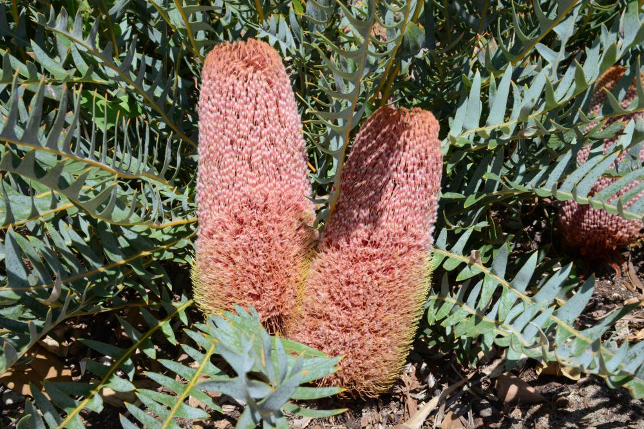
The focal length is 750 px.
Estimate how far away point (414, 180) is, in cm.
36.8
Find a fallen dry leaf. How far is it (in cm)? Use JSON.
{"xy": [516, 390], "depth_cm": 43.6}
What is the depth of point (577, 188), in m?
0.370
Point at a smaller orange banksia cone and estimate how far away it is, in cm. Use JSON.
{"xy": [377, 254], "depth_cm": 37.1}
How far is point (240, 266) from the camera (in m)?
0.372
